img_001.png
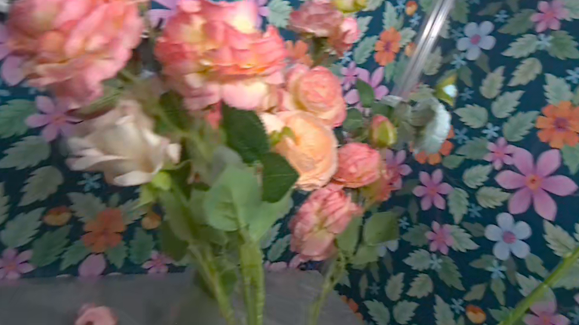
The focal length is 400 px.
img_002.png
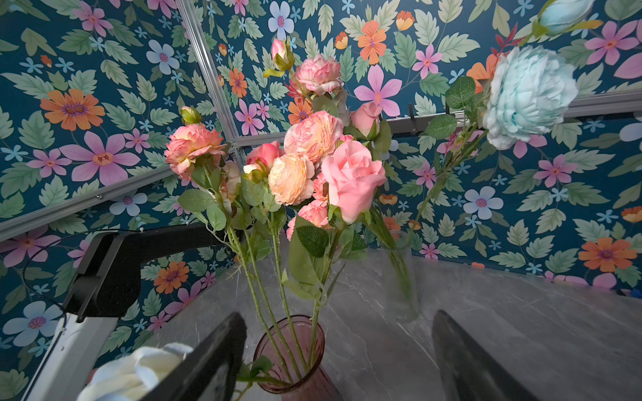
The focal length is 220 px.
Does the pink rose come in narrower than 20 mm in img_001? no
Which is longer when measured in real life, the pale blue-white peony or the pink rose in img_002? the pale blue-white peony
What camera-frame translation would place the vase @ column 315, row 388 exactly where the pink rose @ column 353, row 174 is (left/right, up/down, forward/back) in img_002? right by 39 mm, up by 255 mm, back by 125 mm
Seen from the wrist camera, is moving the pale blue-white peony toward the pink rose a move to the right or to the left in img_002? left
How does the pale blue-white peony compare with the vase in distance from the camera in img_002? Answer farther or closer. closer
